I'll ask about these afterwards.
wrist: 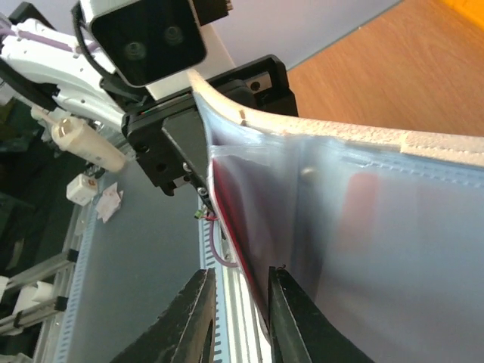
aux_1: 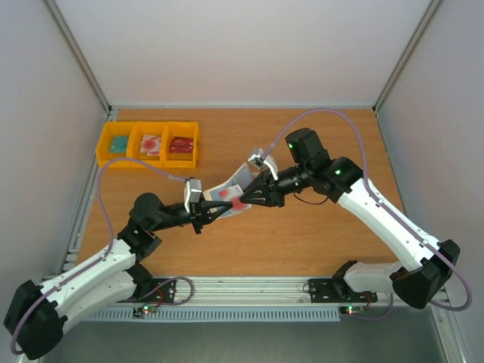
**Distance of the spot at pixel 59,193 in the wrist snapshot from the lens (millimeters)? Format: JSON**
{"result_mm": 3172}

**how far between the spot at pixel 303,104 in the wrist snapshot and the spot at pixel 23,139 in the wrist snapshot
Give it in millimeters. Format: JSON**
{"result_mm": 5491}

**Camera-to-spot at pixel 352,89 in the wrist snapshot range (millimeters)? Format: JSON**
{"result_mm": 513}

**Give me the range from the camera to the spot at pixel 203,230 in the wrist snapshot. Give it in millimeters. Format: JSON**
{"result_mm": 537}

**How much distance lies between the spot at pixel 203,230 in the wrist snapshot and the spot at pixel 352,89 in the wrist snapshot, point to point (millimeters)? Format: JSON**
{"result_mm": 360}

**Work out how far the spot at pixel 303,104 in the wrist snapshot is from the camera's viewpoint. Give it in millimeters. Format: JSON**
{"result_mm": 560}

